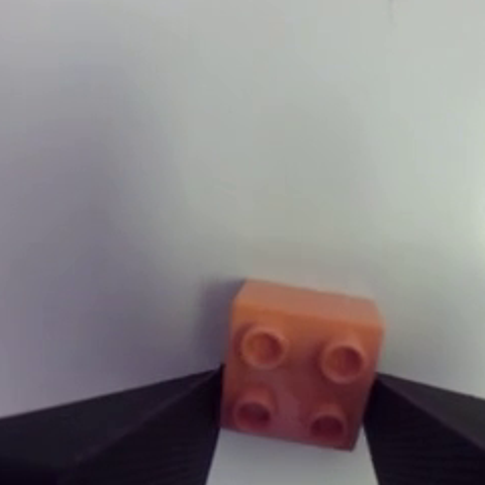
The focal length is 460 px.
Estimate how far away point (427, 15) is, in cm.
9.6
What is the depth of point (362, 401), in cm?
11.6
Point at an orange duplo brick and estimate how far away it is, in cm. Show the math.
Location: (306, 336)
Edge pixels: (228, 353), (372, 377)
Apparent size = √((372 - 228)² + (377 - 353)²) = 146 px
Real size ≈ 3.7 cm
Depth = focal length × real size / apparent size = 460 × 3.7 / 146 = 11.7 cm
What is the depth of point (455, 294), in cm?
10.9
